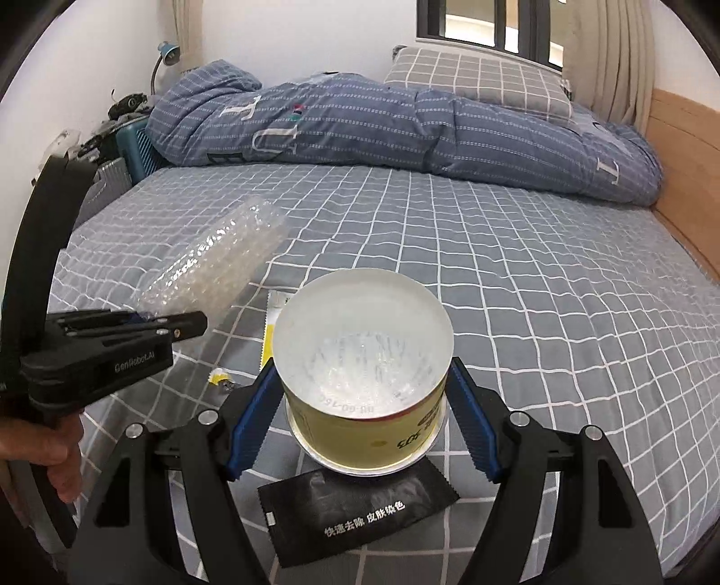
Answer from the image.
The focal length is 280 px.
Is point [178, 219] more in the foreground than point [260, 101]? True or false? True.
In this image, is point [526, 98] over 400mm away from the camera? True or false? True.
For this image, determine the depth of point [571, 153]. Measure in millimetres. ~524mm.
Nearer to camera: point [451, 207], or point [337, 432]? Point [337, 432].
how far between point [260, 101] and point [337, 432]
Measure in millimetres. ~844mm.
